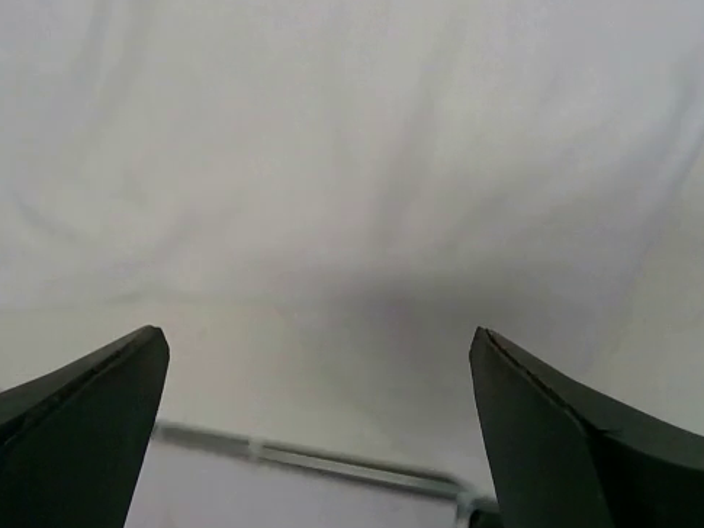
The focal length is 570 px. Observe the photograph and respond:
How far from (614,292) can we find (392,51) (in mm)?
146

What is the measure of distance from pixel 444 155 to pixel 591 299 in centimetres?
9.4

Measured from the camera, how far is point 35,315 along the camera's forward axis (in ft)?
1.097

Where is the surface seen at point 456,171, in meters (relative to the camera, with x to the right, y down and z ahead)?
(0.046, -0.041, 0.256)

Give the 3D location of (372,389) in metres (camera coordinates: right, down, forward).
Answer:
(0.011, 0.067, 0.302)

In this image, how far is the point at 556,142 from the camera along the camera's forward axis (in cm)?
24.3

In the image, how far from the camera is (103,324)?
325 millimetres

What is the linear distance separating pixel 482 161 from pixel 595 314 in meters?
0.089

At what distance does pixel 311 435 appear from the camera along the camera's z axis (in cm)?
32.1

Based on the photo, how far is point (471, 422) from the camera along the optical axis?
0.296 m

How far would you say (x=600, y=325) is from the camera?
10.43 inches

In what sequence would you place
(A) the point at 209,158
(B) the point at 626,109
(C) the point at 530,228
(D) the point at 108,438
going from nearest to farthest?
(D) the point at 108,438 < (B) the point at 626,109 < (C) the point at 530,228 < (A) the point at 209,158

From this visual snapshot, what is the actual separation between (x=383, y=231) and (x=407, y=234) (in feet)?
0.036

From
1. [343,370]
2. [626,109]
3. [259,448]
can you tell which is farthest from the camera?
[259,448]

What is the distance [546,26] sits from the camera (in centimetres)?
23.0

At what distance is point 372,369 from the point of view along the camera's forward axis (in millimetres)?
298

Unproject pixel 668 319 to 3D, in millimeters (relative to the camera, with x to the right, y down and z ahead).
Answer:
(143, 25, 257)

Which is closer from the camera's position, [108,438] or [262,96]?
[108,438]

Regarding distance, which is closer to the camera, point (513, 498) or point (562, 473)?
point (562, 473)

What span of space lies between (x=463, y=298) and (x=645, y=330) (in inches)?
3.28

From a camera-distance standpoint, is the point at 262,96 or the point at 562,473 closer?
the point at 562,473

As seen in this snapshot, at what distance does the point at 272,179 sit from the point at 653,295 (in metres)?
0.183

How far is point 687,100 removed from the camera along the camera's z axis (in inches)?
8.96
